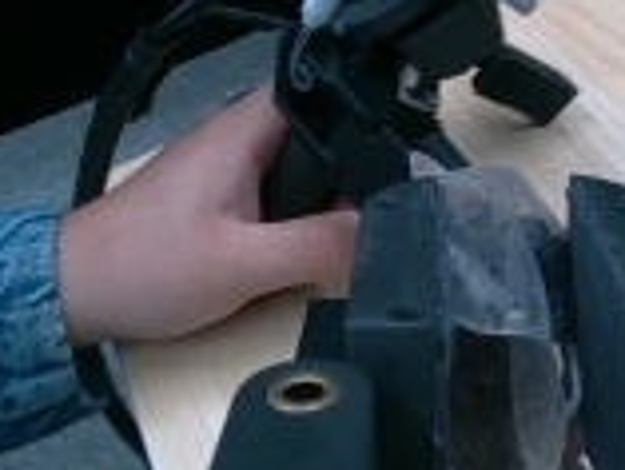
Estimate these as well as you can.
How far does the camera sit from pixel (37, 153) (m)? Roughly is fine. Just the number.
1.39
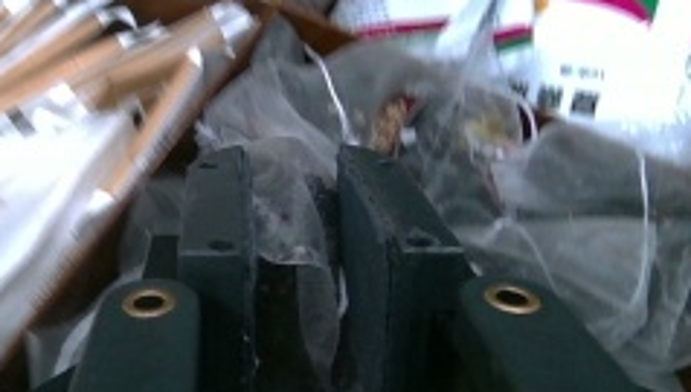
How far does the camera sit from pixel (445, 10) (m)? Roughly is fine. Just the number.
0.19
